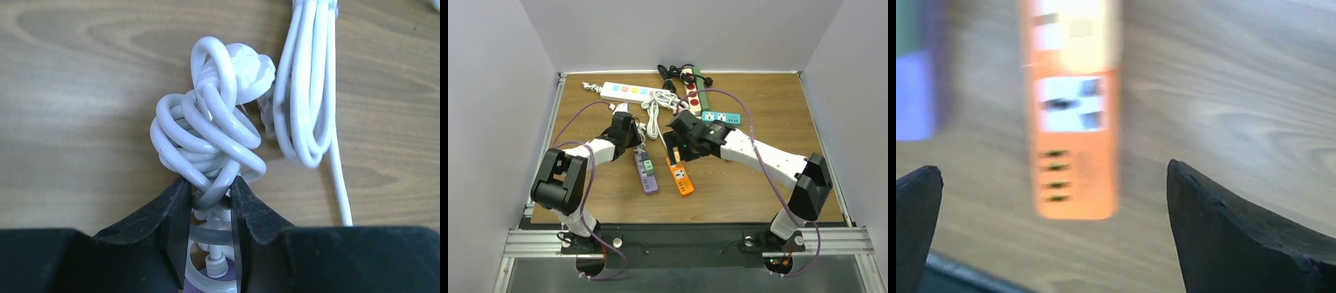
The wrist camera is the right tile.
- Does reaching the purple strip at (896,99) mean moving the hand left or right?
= left
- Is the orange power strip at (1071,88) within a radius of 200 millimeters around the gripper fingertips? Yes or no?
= yes
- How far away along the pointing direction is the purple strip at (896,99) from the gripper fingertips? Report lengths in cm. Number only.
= 9.9
